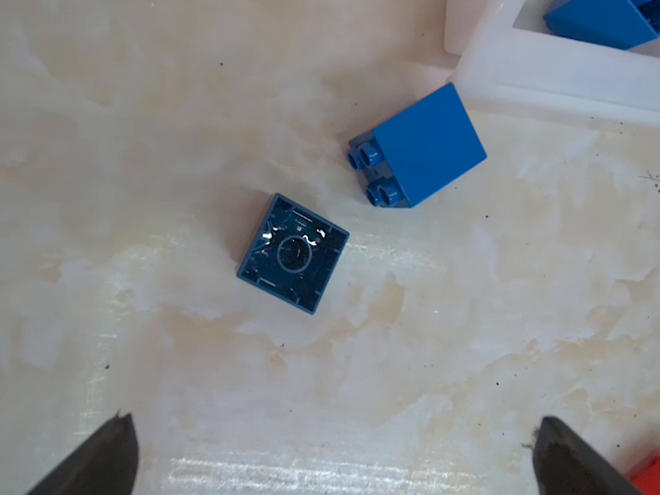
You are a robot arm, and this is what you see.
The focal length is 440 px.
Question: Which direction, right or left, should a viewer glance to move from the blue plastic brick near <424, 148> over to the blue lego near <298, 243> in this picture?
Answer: left

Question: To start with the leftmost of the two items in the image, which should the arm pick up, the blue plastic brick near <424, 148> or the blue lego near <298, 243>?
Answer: the blue lego

